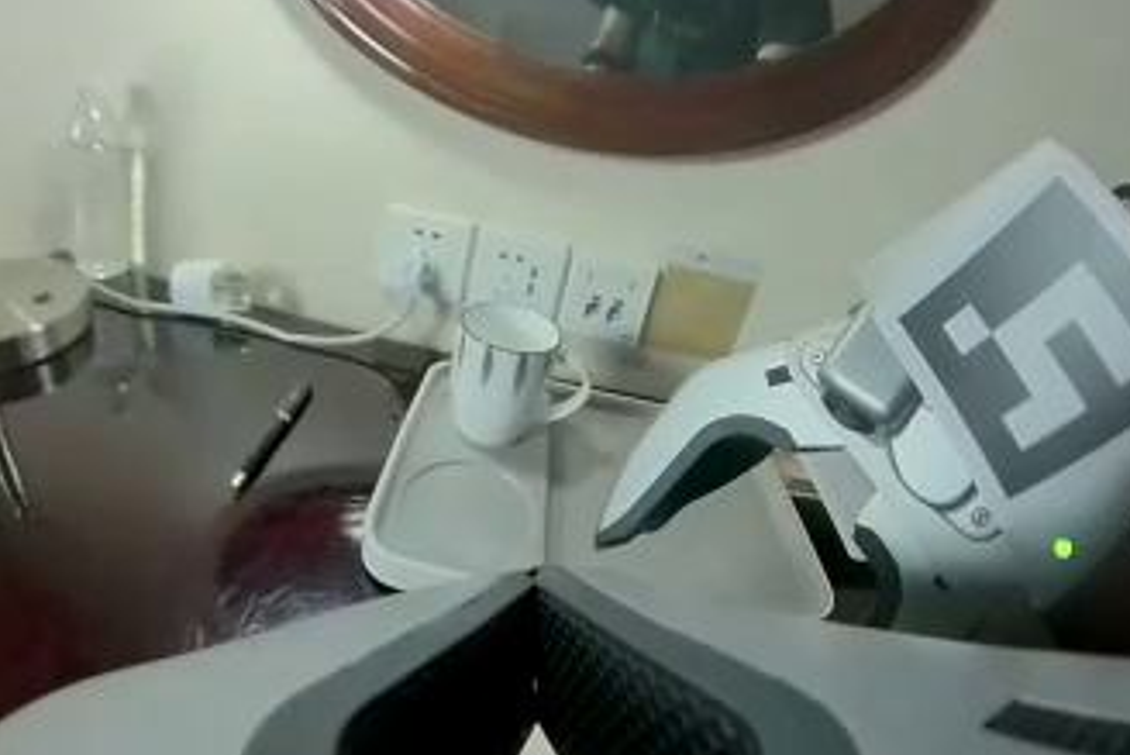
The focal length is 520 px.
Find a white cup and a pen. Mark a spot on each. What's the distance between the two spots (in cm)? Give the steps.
White cup: at (501, 360), depth ≈ 36.3 cm
Pen: at (304, 398), depth ≈ 42.0 cm
Gap in the image plane ≈ 17.8 cm
Depth gap = 42.0 − 36.3 = 5.7 cm
Total distance = √(gap in the image plane² + depth gap²) = √(17.8² + 5.7²) = 18.7 cm
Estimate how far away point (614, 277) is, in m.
0.52
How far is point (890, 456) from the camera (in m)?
0.13
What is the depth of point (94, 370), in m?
0.37
